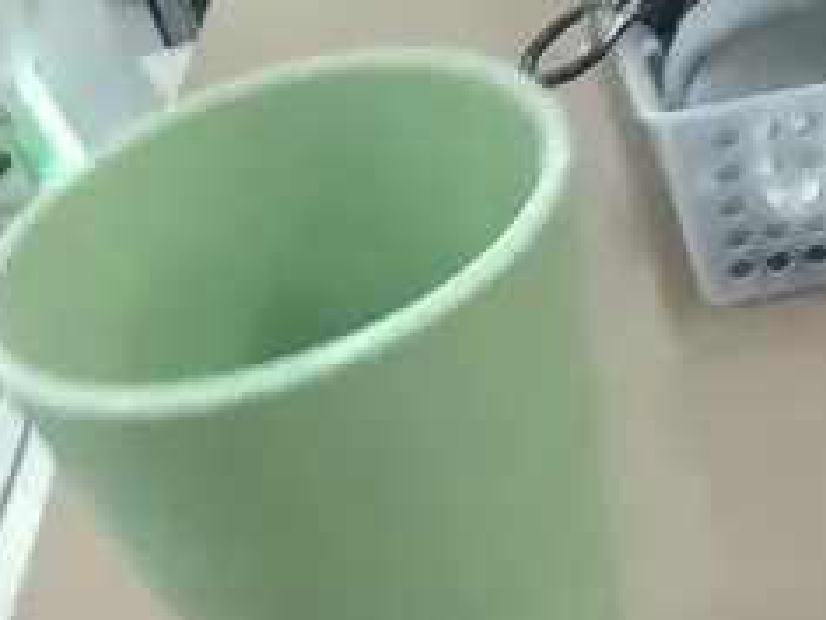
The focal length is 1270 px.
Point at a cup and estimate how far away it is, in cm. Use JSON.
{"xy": [341, 211], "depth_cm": 21.0}
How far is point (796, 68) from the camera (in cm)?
35.1
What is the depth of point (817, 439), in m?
0.335
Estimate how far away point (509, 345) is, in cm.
15.4
